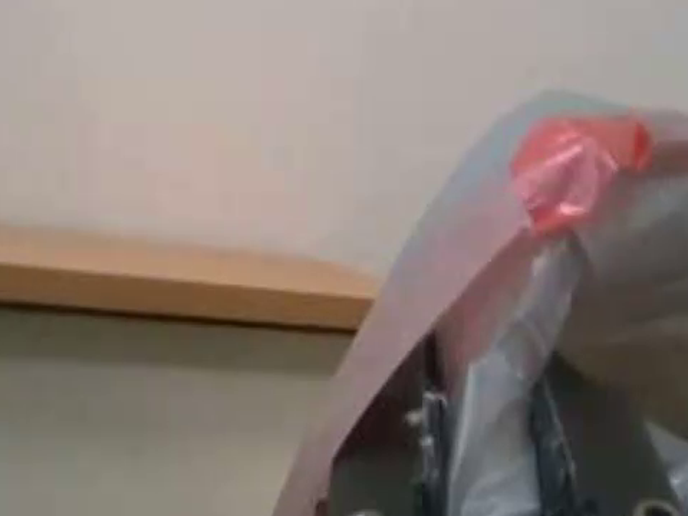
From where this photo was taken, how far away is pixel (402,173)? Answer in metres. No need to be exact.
approx. 0.47 m

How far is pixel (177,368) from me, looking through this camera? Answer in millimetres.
approx. 265 mm

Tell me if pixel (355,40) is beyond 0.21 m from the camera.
yes

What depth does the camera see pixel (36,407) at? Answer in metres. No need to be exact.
approx. 0.26 m

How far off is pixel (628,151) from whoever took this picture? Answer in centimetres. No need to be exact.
approx. 11 cm

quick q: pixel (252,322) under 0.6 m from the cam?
yes

